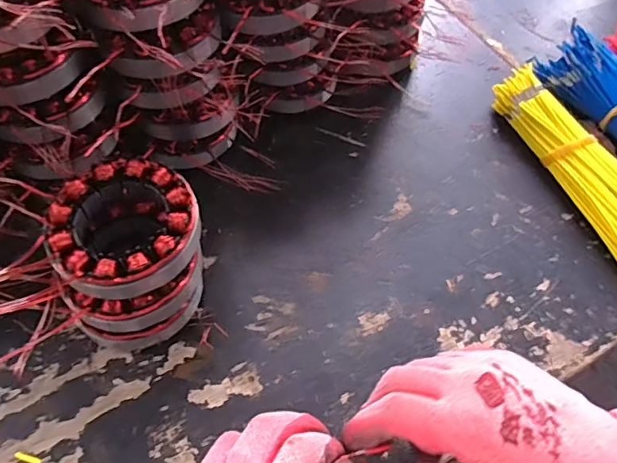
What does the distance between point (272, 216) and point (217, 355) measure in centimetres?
11.8

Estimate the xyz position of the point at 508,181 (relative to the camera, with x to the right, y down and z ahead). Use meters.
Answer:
(0.168, -0.043, 0.439)

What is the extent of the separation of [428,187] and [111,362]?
278 millimetres

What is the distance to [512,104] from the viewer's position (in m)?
0.451

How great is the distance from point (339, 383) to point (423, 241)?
5.11 inches

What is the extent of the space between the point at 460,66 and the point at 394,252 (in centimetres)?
22.4

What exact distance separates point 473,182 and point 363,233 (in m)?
0.109

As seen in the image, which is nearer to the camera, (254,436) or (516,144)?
(254,436)

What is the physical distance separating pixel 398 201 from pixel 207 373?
0.658ft

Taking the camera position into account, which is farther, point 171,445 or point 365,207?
point 365,207

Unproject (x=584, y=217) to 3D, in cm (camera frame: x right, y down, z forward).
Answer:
(21.9, -1.2, 41.7)

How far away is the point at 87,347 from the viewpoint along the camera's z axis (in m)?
0.351

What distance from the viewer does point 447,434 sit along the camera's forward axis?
0.245m

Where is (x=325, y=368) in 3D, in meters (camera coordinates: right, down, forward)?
(0.011, 0.091, 0.351)

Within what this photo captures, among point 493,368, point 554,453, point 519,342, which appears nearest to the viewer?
point 554,453

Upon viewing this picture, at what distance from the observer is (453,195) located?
43.1 cm

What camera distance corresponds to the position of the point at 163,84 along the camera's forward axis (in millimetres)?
357

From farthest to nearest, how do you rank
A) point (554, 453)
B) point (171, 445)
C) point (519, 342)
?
point (519, 342)
point (171, 445)
point (554, 453)

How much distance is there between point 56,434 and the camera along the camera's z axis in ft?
1.059

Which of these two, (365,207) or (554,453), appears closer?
(554,453)

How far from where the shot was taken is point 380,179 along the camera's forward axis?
440mm

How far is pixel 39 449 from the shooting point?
318 millimetres

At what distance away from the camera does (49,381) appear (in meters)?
0.341
